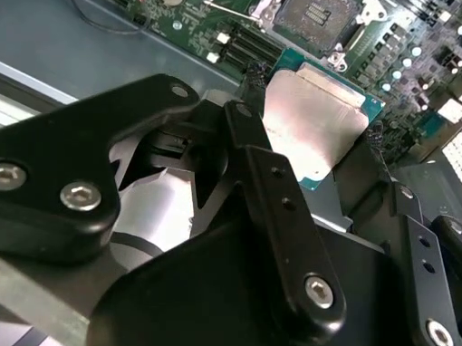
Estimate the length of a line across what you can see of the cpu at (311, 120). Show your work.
Real span ≈ 4.3 cm
Edge pixels: (268, 85), (349, 150)
Span in pixels = sqrt((349 - 268)^2 + (150 - 85)^2) = 104 px
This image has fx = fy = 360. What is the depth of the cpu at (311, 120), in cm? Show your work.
Distance = focal length * real span / span in pixels = 360 * 4.3 / 104 = 14.9 cm
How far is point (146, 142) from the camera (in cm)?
9.8
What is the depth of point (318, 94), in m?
0.135
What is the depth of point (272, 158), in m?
0.091
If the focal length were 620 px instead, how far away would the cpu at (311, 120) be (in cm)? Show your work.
Distance = focal length * real span / span in pixels = 620 * 4.3 / 104 = 25.6 cm
